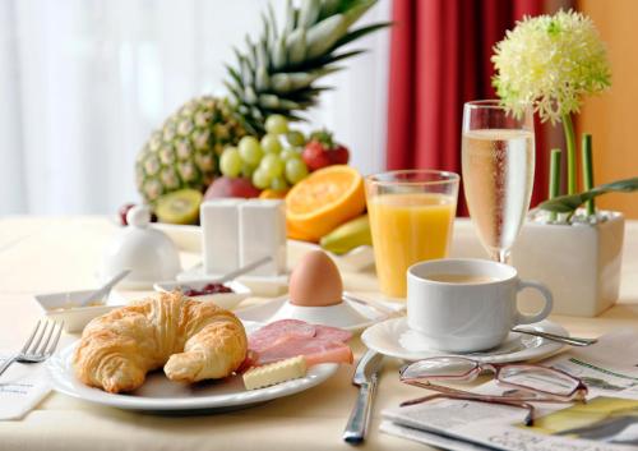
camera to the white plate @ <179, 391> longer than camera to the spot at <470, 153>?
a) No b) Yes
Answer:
a
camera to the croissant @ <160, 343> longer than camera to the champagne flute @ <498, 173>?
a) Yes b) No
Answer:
b
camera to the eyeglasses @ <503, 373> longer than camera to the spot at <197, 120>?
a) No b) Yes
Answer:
a
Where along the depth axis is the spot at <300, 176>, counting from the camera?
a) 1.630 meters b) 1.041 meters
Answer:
a
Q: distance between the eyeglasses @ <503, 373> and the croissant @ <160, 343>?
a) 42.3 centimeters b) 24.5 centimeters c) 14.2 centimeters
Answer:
b
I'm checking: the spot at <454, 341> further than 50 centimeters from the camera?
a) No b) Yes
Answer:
b
